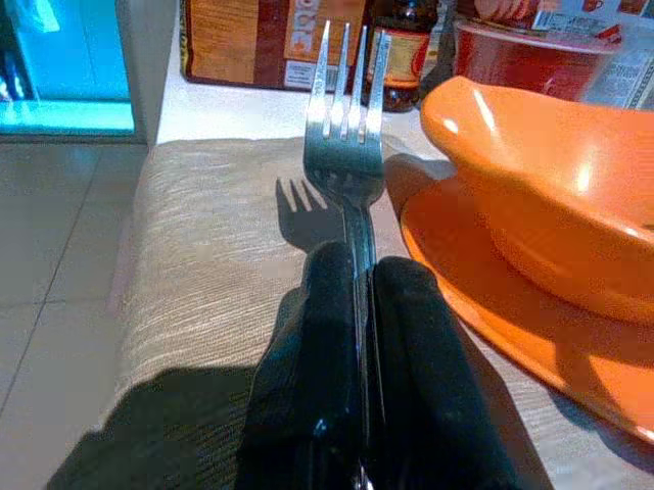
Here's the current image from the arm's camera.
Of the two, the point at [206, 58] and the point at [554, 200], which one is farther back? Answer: point at [206, 58]
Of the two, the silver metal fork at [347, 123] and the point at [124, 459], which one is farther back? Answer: silver metal fork at [347, 123]
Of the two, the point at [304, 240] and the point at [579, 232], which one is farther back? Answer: point at [304, 240]
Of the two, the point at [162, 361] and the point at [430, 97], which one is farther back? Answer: point at [430, 97]
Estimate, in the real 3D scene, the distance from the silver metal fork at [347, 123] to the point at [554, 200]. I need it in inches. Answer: 2.9
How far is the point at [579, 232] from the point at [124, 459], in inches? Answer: 5.5
